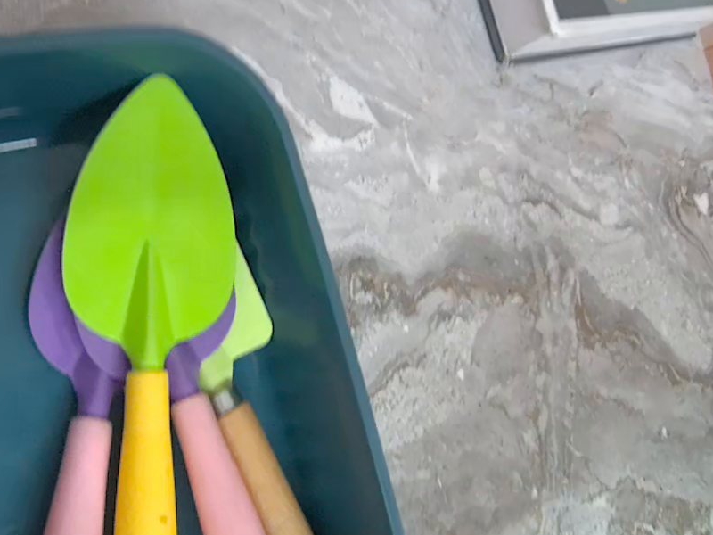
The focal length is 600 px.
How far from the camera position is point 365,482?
251 millimetres

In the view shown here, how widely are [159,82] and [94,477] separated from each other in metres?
0.148

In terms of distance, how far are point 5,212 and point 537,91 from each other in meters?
0.360

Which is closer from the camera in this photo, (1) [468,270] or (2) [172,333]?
(2) [172,333]

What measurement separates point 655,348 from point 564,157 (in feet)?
0.489

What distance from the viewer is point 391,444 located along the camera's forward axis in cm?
33.1

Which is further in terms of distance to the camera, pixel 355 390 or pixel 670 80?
pixel 670 80

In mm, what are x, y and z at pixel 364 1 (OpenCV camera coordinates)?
(2, -150, 363)

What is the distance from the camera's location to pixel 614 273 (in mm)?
468

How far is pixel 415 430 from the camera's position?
34.1cm

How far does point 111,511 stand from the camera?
9.12 inches

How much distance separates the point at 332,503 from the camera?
0.267m

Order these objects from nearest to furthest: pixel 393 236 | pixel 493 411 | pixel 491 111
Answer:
pixel 393 236 → pixel 493 411 → pixel 491 111

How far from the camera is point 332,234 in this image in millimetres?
326

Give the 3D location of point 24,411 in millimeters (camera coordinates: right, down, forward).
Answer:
(-133, 54, 221)

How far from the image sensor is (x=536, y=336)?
409mm

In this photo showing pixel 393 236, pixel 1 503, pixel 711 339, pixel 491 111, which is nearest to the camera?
pixel 1 503

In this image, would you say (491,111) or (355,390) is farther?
(491,111)

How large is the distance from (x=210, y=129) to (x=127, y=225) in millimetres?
58

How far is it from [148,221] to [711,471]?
464 mm

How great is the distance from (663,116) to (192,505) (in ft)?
1.565

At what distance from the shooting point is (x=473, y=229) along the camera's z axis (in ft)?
1.280

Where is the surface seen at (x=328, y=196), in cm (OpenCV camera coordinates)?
(-1.8, -3.6, 32.8)
